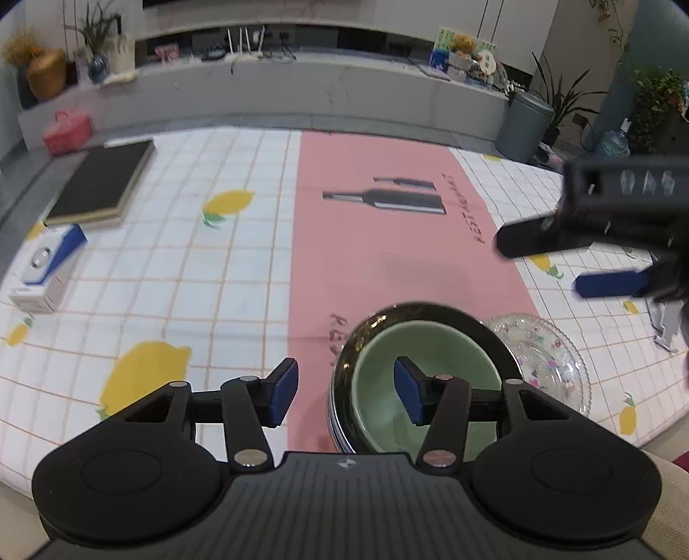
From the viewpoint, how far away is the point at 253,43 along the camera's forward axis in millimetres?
1257

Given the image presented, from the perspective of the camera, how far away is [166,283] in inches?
11.59

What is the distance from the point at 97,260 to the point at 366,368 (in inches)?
13.32

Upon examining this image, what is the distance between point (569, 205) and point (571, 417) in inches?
2.88

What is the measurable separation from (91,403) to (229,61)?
1563mm

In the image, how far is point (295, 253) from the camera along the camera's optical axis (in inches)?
13.39

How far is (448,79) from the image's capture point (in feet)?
4.56

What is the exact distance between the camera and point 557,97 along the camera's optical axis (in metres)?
1.42

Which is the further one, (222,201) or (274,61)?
(274,61)

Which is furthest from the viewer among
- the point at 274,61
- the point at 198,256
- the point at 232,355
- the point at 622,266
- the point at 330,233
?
the point at 274,61

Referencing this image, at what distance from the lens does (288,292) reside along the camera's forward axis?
30.9 centimetres

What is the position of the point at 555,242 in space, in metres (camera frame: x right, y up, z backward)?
(0.080, 0.017, -0.104)

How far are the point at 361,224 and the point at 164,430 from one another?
346 millimetres

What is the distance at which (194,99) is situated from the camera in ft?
4.22

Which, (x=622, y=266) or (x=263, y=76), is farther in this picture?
(x=263, y=76)

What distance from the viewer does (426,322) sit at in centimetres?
19.6

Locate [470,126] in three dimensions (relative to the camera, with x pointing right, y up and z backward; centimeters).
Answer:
(70.1, 90.7, -155.2)

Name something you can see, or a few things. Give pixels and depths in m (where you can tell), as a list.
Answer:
- patterned clear glass plate [547,365]
- black book [104,185]: 0.347 m
- pale green bowl [431,357]: 0.201 m
- dark glossy bowl [409,307]: 0.201 m
